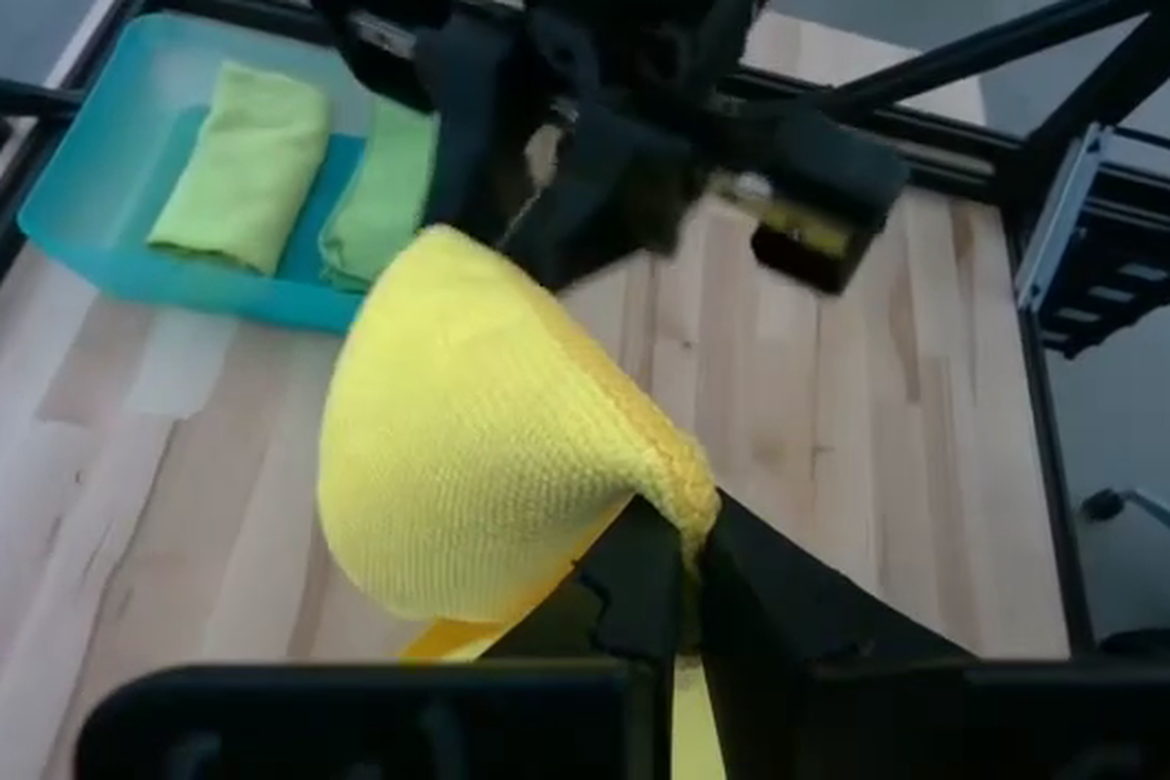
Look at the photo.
### If you cut the picture in two and binned the half without the lime green towel at (230, 210), which half, right or left, did you bin?
Right.

### If you cut the photo in half but wanted to keep the lime green towel at (230, 210), which half would you keep, right or left?
Left.

